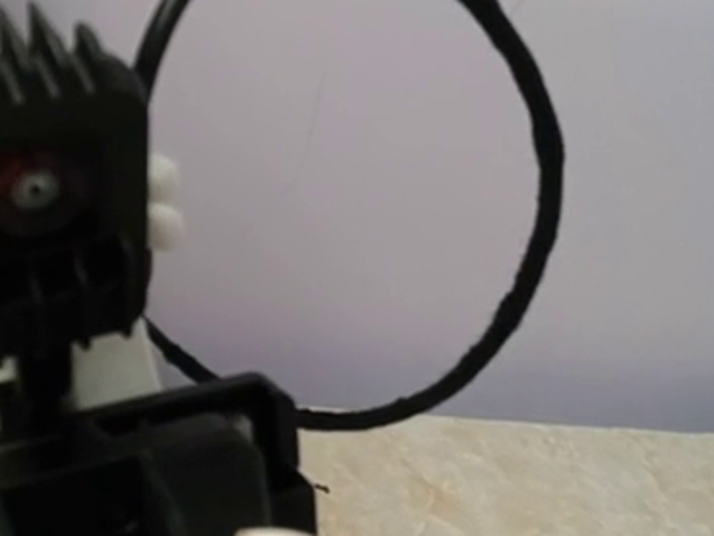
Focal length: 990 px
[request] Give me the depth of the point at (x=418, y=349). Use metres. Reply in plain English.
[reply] The point at (x=418, y=349) lies at roughly 0.772 metres from the camera.
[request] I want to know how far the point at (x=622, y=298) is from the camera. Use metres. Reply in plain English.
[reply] Along the camera's viewing axis, the point at (x=622, y=298) is 0.792 metres out.
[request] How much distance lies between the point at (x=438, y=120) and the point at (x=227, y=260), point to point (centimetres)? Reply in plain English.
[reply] The segment joining the point at (x=438, y=120) and the point at (x=227, y=260) has a length of 17.7 centimetres.
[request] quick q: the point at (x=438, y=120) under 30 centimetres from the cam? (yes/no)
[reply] No.
